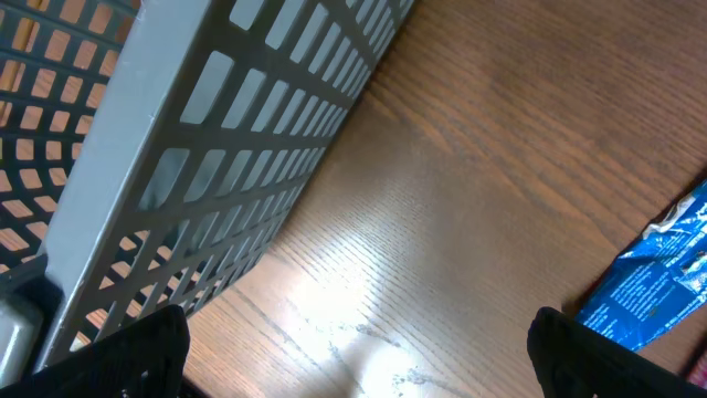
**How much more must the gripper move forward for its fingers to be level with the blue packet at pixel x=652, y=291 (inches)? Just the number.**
5.7

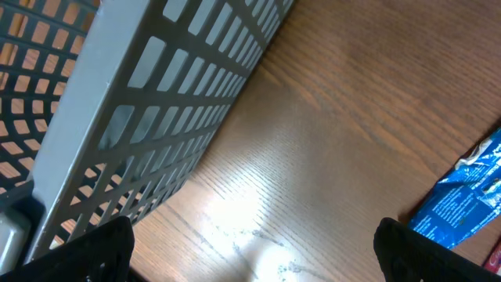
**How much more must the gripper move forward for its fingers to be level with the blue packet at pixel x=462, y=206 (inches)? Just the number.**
5.7

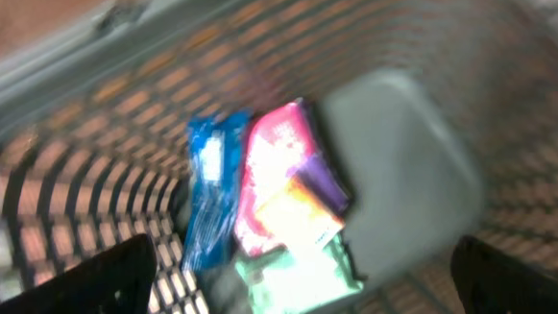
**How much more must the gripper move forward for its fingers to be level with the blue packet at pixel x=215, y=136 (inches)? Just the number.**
8.4

